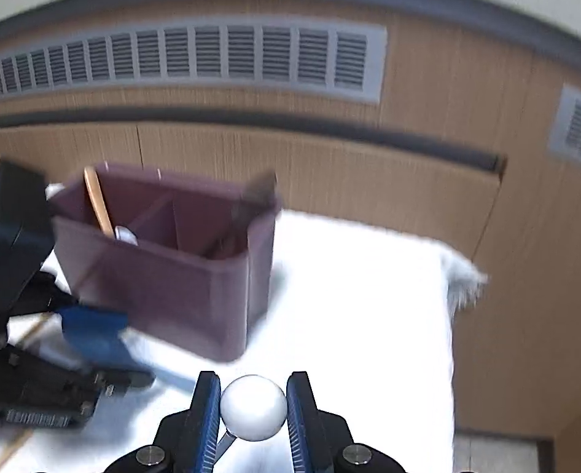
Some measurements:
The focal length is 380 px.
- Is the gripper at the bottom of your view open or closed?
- Its fingers are apart, with a white ball-like object between them.
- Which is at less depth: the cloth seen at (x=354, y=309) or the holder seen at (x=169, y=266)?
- Pretty sure it's the holder.
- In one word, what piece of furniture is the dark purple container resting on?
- Table
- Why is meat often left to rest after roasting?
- Resting lets the juices settle back through the meat so that fewer run out when it is cut.
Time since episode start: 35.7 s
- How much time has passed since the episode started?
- 35.7 seconds have passed since the episode started.
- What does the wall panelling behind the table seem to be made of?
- Wood or wood veneer
